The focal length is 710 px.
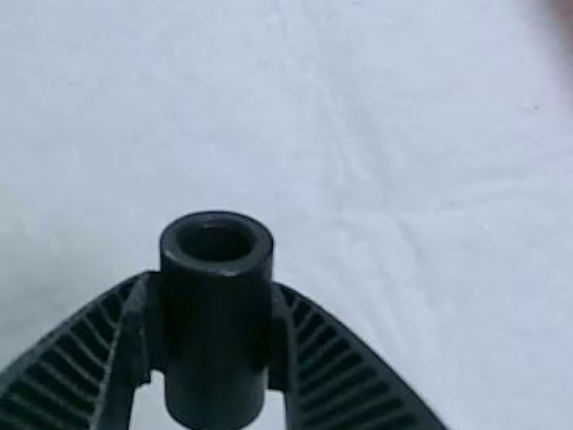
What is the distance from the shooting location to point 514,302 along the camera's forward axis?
0.21 m

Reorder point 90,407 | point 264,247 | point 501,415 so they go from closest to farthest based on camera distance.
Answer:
1. point 90,407
2. point 264,247
3. point 501,415

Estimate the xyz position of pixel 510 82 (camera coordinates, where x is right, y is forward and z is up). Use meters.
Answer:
(0.071, 0.230, 0.042)

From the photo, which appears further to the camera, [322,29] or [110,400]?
[322,29]

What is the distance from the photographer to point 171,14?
0.24 meters

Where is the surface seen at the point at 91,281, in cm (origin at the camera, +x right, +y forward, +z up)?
(-6.1, 21.8, -2.1)

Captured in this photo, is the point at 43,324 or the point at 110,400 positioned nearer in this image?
the point at 110,400

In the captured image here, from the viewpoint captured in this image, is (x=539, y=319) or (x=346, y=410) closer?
(x=346, y=410)

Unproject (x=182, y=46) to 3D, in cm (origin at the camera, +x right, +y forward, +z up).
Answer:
(-3.6, 24.0, 5.8)

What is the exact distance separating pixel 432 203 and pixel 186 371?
0.11 metres

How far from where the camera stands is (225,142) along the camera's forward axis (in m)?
0.23

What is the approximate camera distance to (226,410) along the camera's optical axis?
0.14 metres

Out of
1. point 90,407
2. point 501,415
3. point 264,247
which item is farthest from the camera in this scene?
point 501,415

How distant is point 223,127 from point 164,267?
10.9 cm

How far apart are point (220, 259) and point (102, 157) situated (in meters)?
0.10

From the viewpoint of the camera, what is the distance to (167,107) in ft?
0.77

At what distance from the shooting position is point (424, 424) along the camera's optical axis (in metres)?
0.10

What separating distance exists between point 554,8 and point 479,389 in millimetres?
125

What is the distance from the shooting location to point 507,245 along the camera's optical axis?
216 millimetres

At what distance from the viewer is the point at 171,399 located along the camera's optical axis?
141 millimetres

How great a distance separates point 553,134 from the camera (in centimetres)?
22.5

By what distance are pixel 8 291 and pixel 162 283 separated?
110mm
